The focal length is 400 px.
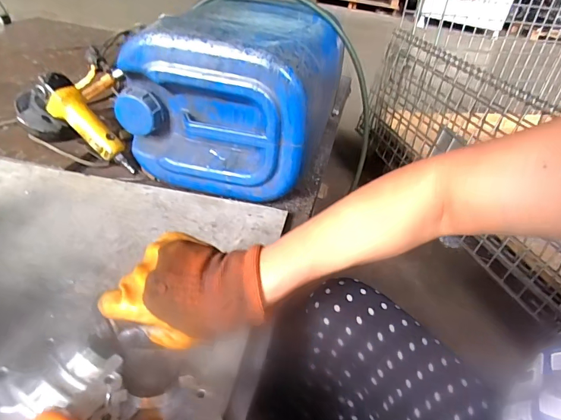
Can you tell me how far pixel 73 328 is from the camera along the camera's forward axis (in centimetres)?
40.2

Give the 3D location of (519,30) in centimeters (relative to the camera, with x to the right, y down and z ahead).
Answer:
(95.9, -71.2, 160.8)

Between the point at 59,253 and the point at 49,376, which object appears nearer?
the point at 49,376

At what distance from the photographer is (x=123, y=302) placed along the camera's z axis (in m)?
0.34

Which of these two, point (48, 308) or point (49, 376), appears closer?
point (49, 376)

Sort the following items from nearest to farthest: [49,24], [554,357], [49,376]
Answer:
[554,357] → [49,376] → [49,24]

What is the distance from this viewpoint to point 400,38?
4.644 feet

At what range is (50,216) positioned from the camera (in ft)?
1.84

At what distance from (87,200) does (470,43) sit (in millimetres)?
1608

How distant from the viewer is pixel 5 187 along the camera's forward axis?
0.61 metres

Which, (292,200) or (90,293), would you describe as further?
(292,200)

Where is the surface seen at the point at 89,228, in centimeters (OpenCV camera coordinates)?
(-25.7, 2.7, 54.8)

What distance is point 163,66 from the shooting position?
0.56 meters

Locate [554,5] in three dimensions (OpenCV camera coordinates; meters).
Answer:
(1.130, -0.835, 1.652)

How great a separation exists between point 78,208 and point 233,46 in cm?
31.3

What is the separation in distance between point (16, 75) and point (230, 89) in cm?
70.6

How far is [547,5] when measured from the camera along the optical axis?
1642mm

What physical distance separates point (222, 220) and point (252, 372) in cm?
25.7

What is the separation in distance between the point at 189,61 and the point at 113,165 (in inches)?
10.49

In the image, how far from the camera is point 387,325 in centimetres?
45.6

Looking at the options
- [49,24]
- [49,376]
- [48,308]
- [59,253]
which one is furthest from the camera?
[49,24]

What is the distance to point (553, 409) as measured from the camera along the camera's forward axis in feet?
0.64

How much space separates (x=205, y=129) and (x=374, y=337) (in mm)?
370
